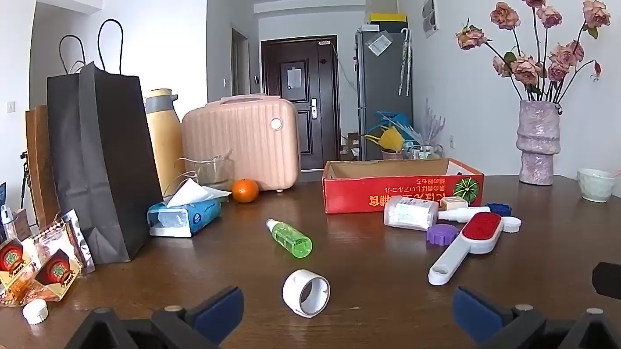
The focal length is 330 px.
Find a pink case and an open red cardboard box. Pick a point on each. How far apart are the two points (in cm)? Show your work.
Pink case: pixel (243, 142), depth ≈ 78.2 cm
Open red cardboard box: pixel (401, 189), depth ≈ 63.9 cm
Gap in the image plane ≈ 38.9 cm
Depth gap = 78.2 − 63.9 = 14.3 cm
Distance = √(gap in the image plane² + depth gap²) = √(38.9² + 14.3²) = 41.4 cm
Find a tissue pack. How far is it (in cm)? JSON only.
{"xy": [185, 215], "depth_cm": 53.6}
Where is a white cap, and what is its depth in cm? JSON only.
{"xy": [512, 223], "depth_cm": 51.4}
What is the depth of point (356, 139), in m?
4.229
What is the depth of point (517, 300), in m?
0.328
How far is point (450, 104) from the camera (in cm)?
217.8
